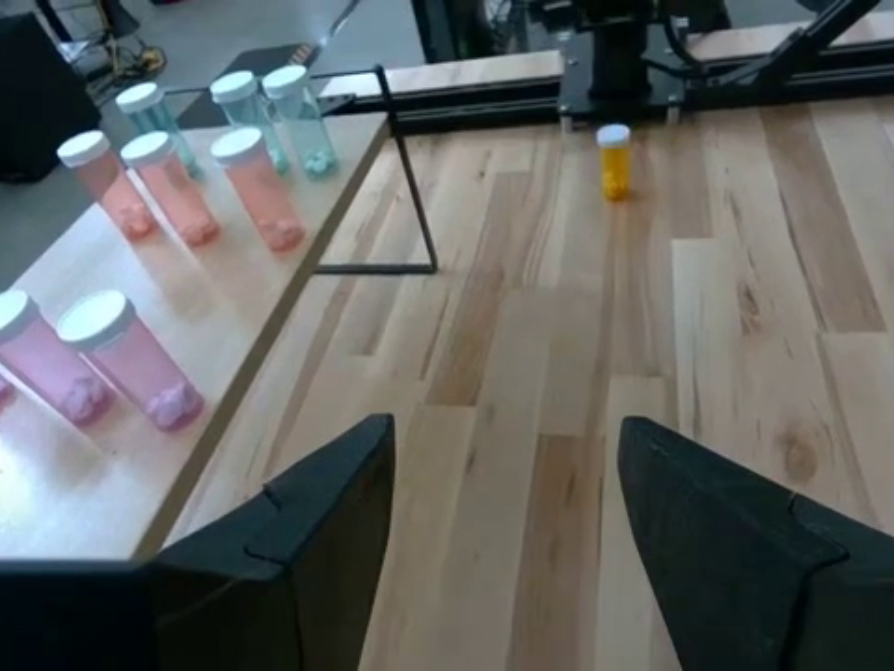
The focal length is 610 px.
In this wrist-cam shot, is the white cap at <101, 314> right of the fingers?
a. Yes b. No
b
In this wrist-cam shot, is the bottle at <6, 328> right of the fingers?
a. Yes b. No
b
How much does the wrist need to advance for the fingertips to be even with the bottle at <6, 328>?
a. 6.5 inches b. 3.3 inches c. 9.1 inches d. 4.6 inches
d
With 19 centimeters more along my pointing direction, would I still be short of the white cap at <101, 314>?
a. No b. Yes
a
